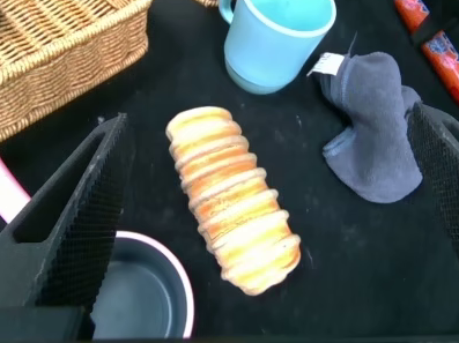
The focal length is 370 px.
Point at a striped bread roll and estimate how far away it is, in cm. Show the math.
Position in the image: (251, 239)
Opposite edges: (185, 112), (275, 283)
Span in pixels = √((275 − 185)² + (283 − 112)²) = 193 px
Real span ≈ 14.0 cm
Depth = focal length × real span ÷ span in pixels = 370 × 14.0 ÷ 193 = 26.8 cm
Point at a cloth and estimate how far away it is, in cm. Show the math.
Position in the image: (369, 156)
Opposite edges: (365, 55), (378, 203)
Span in pixels = √((378 − 365)² + (203 − 55)²) = 149 px
Real span ≈ 13.7 cm
Depth = focal length × real span ÷ span in pixels = 370 × 13.7 ÷ 149 = 34.0 cm
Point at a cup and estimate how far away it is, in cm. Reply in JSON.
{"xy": [264, 52], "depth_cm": 30.6}
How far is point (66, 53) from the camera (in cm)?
26.0
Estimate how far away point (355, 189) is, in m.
0.33
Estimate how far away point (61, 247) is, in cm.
7.2
